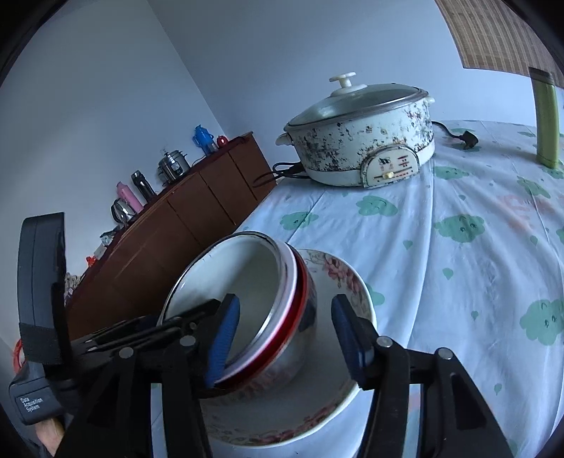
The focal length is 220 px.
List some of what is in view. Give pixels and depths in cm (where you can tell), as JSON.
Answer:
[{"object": "floral bowl", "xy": [338, 282], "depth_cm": 16.6}, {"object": "nested bowls", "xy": [246, 300]}, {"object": "worktop", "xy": [458, 282], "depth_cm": 14.3}]

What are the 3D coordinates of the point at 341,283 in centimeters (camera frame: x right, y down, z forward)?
(4.7, 4.2, 16.2)

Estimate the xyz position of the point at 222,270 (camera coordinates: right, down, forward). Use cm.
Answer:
(-4.8, 3.3, 17.0)

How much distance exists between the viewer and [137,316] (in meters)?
1.39

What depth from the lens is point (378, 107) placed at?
23.9cm

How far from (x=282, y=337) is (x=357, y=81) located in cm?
182.5

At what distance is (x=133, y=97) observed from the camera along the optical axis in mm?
1552

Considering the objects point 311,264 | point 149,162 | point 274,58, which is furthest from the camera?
point 149,162

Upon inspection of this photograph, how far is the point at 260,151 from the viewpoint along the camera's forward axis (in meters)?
2.38

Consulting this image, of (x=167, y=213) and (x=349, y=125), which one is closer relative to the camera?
(x=349, y=125)

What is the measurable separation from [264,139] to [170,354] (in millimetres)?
2424

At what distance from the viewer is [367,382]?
59 millimetres

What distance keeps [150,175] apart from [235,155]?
2.925 ft

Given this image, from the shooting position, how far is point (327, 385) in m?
0.11

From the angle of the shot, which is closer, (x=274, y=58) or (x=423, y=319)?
(x=423, y=319)

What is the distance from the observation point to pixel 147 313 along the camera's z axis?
1.47 m

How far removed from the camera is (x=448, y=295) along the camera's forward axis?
0.14 metres

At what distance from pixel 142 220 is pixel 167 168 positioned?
53.7 cm
